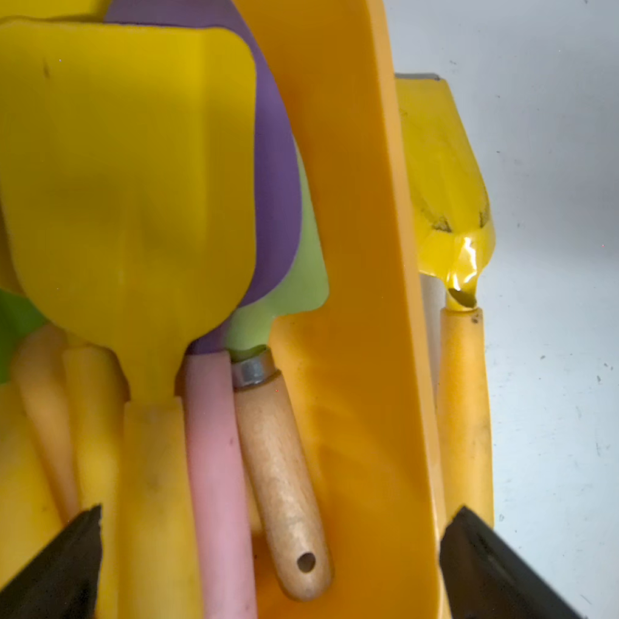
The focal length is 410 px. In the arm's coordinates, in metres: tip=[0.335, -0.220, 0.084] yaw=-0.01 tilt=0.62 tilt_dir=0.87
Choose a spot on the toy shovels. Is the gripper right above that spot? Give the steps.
Toy shovels: pixel (116, 190)
Going straight down, the gripper lands at: (231, 469)
Error right in the image: about -0.033 m
Error up in the image: about 0.076 m
Image right, in the arm's axes = (cos(yaw), sin(yaw)) = (cos(-0.01), sin(-0.01)) = (1.000, -0.010)
Image up, in the arm's axes = (-sin(yaw), cos(yaw)) = (0.010, 1.000)
Move = error right * image right + error up * image up = -0.033 * (1.000, -0.010) + 0.076 * (0.010, 1.000) = (-0.032, 0.076) m
Target = tip + move = (0.335, -0.220) + (-0.032, 0.076) = (0.303, -0.144) m
Distance to move = sqrt((-0.032)^2 + 0.076^2) = 0.082 m
Lined up (within 0.02 m)? 0.082 >= 0.02, so no
